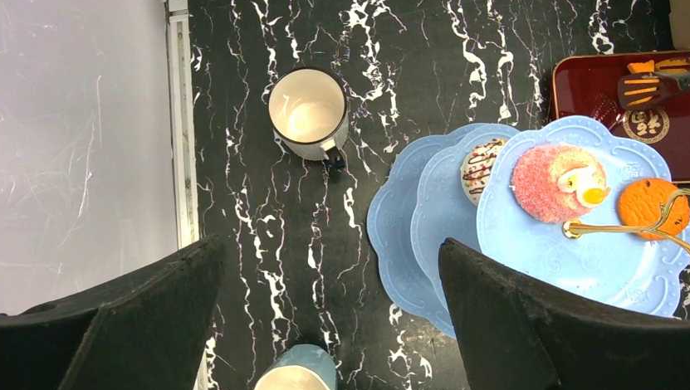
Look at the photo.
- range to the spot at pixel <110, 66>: 41.4cm
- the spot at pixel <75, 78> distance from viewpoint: 35.6cm
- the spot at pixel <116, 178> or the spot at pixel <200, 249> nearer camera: the spot at pixel <200, 249>
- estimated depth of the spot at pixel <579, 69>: 47.5cm
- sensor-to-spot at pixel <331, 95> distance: 41.0cm
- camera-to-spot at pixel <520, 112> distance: 47.6cm
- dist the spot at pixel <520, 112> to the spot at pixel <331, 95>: 25.4cm
